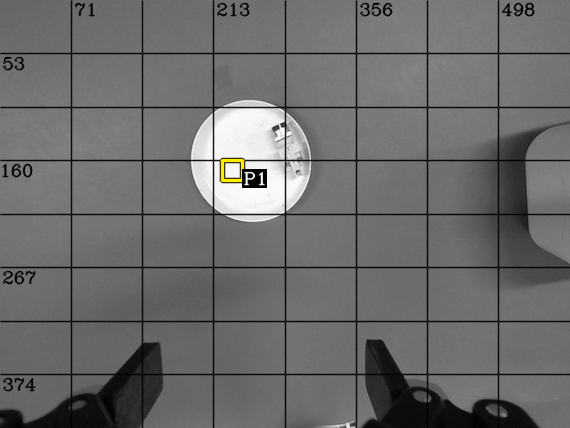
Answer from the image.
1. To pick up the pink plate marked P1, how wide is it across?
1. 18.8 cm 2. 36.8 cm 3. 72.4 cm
1
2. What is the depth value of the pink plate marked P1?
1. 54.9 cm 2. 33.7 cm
1
